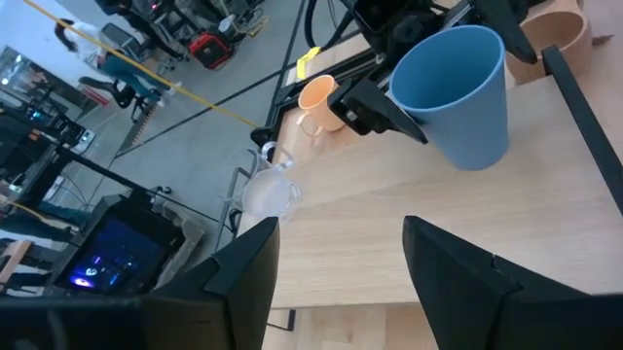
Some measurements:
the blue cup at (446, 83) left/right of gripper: right
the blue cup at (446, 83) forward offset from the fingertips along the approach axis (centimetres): 18
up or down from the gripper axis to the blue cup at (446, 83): up
